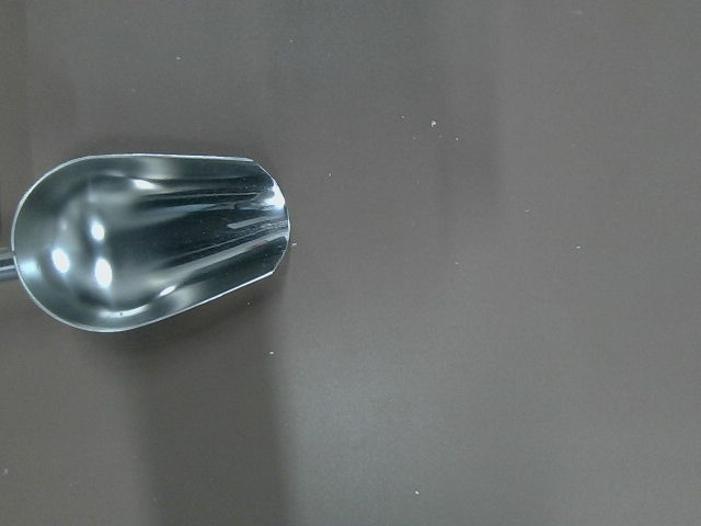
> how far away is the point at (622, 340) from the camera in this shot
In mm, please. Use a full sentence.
From where the picture was taken, the point at (622, 340) is about 326 mm away.
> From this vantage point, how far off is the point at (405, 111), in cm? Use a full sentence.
The point at (405, 111) appears at a camera distance of 31.1 cm.
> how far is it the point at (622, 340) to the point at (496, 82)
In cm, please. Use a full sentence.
The segment joining the point at (622, 340) and the point at (496, 82) has a length of 18.3 cm.
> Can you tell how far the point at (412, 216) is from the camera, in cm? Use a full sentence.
The distance between the lens and the point at (412, 216) is 31.8 cm.
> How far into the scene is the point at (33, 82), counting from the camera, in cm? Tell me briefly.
The depth of the point at (33, 82) is 30.9 cm.
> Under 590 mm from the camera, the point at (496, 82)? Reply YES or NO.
YES
